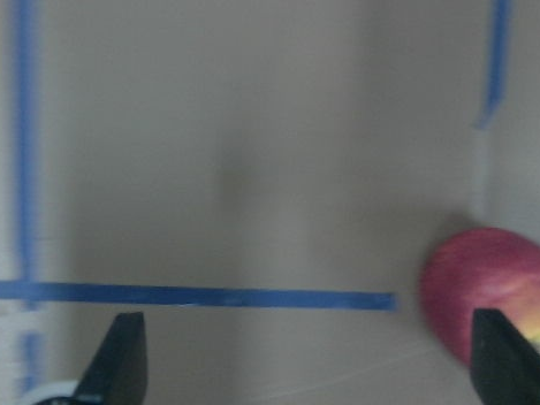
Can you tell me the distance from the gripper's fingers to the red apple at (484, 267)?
15.8 centimeters
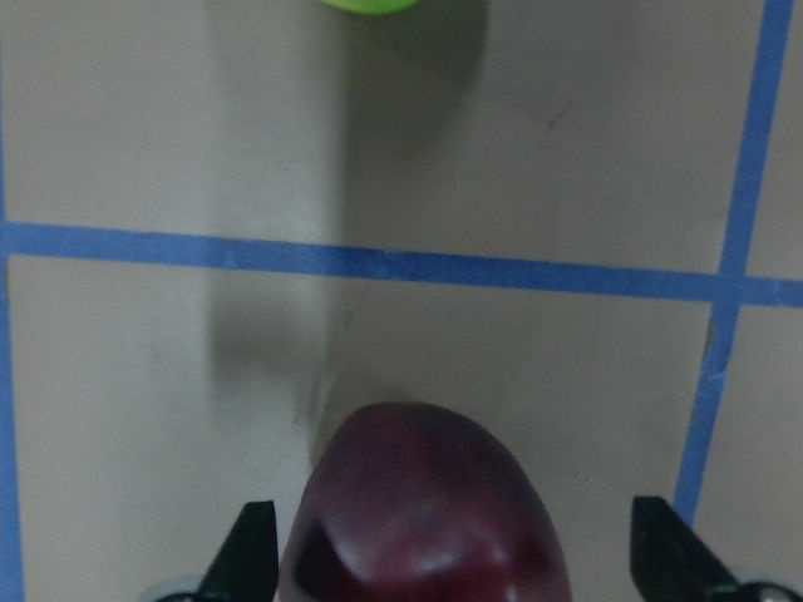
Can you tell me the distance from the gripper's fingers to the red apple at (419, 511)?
1.8 centimeters
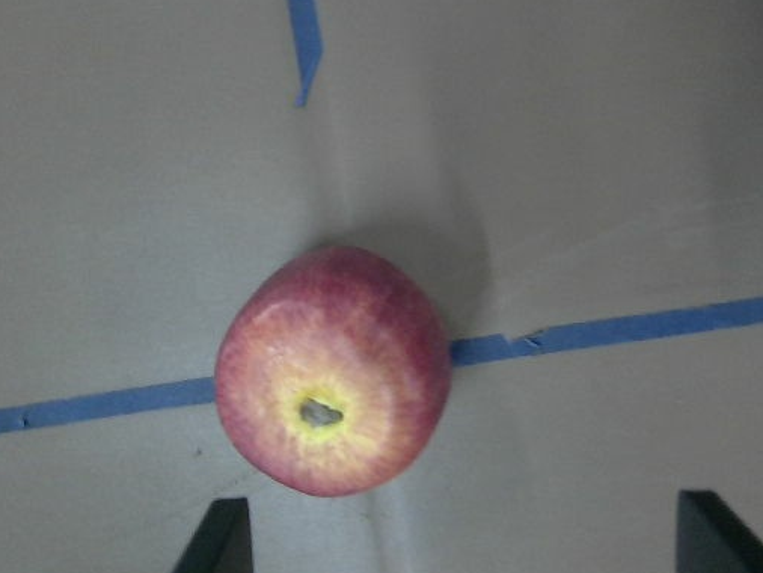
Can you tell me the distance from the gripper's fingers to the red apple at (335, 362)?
5.7 centimeters
